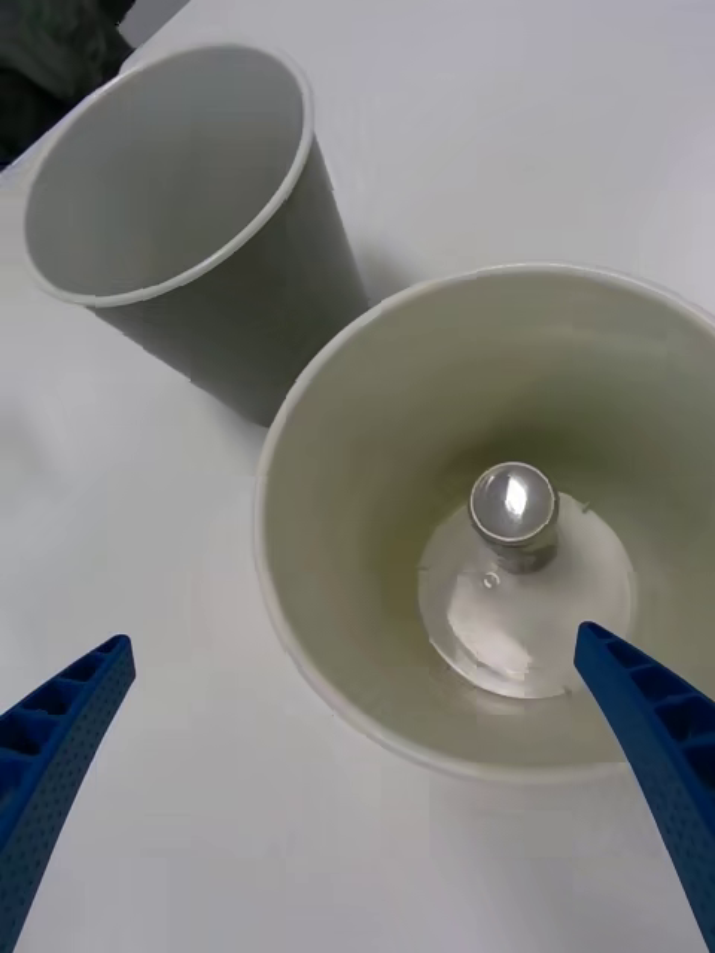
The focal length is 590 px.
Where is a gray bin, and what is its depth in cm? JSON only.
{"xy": [180, 192], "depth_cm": 45.3}
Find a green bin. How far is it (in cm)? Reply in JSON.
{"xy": [319, 597], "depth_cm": 27.7}
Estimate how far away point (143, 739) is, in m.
0.47
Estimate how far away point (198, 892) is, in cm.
41.7
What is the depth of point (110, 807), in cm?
45.6
